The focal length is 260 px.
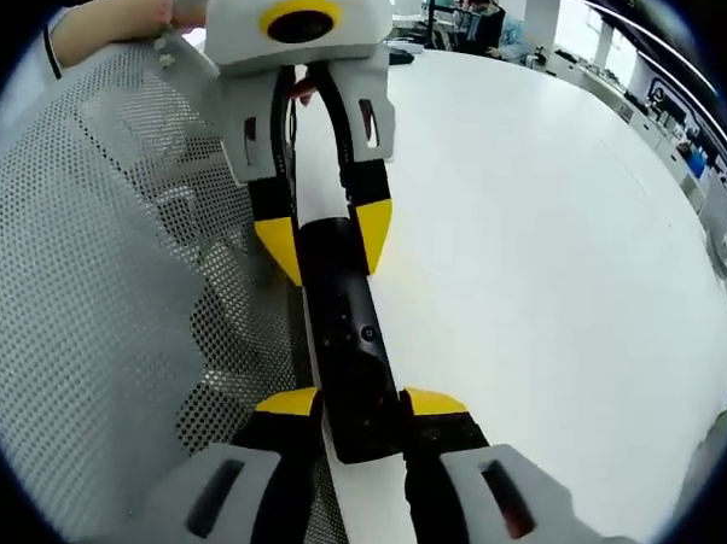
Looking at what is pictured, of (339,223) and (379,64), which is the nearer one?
(379,64)

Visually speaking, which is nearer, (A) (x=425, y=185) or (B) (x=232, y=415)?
(B) (x=232, y=415)

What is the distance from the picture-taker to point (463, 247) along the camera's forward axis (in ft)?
0.581

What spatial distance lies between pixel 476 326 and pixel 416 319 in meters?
0.040

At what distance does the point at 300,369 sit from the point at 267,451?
0.090 meters

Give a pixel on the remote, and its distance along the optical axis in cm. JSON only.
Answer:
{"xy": [341, 335], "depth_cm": 13.4}

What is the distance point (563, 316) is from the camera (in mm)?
144

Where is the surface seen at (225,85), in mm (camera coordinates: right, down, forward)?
(-68, -93, 86)

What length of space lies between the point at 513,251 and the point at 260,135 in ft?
0.619

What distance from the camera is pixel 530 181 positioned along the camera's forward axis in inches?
8.38

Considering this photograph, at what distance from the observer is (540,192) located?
205 millimetres

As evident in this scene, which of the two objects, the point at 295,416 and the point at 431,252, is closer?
the point at 295,416

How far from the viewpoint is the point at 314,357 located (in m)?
0.145

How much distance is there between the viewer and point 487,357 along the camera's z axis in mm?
138

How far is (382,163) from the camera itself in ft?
0.411

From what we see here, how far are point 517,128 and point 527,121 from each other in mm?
53

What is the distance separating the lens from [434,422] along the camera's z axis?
7.5 cm

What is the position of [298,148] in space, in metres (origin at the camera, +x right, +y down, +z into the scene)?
(-0.070, -0.134, 0.247)
